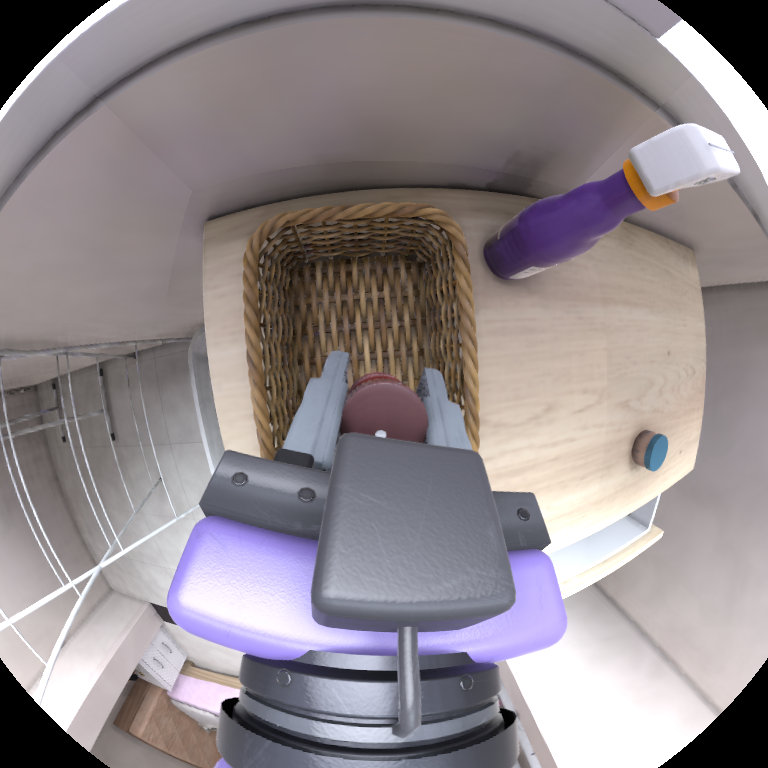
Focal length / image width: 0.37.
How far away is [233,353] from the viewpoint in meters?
0.236

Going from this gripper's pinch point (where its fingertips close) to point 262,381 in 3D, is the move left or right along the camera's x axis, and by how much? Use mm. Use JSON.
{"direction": "left", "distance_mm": 79}

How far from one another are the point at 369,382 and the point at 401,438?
2.6cm

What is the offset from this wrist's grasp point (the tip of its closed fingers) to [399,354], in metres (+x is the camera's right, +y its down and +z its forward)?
(0.014, -0.024, 0.084)

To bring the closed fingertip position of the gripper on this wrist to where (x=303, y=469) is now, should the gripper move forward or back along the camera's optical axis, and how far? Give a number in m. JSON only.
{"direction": "back", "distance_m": 0.088}

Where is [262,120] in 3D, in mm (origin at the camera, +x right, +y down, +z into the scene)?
(-77, -167, 113)

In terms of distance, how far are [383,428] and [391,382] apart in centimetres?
1.9

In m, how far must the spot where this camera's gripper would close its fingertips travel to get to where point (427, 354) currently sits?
0.095

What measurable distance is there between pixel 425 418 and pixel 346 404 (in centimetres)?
3.2

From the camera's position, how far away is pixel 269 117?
0.367ft

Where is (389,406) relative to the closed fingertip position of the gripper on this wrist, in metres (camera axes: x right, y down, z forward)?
(0.003, 0.011, -0.047)

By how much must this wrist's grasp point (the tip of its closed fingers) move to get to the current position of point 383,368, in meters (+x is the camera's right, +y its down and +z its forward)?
(0.001, -0.012, 0.085)

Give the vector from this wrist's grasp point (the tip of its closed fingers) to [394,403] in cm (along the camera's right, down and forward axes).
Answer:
(0.5, 0.9, -4.7)

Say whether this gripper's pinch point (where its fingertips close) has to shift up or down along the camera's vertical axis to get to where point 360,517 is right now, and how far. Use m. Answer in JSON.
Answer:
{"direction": "down", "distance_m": 0.022}

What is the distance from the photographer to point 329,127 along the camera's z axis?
0.135m

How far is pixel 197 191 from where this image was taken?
166 mm

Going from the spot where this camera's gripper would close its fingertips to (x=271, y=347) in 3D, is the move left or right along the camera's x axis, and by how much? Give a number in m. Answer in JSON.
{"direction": "left", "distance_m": 0.081}

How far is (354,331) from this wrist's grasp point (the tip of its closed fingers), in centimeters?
9.4

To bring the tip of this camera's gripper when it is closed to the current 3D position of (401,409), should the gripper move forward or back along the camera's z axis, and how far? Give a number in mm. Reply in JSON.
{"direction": "back", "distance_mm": 46}

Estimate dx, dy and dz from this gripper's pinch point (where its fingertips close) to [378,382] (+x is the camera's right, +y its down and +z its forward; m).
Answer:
(-0.001, 0.001, -0.047)
